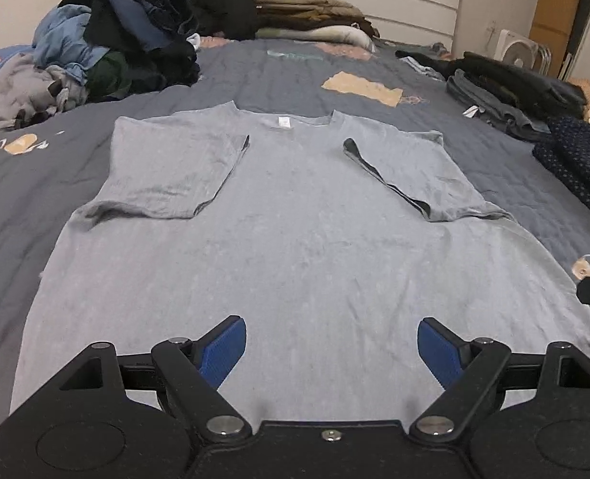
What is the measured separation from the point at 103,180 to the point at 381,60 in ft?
3.69

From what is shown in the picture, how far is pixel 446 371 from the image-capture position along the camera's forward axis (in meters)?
0.10

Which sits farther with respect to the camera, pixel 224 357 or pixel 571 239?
pixel 571 239

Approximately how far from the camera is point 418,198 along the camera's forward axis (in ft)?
1.31

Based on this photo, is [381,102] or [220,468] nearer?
[220,468]

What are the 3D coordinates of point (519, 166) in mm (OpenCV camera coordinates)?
(410, -136, 558)

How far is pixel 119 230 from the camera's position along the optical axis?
30.1cm

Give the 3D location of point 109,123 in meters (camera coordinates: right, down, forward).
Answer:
(-0.301, -0.182, 0.500)

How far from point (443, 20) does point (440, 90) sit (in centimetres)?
101.9

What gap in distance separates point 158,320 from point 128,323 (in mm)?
22

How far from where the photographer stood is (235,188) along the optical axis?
1.239ft

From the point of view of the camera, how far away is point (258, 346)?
228mm

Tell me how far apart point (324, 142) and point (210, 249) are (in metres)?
0.27

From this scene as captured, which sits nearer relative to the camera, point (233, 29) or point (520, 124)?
point (520, 124)

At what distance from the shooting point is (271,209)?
13.96 inches

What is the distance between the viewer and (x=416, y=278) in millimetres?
294

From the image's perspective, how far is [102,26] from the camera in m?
0.54
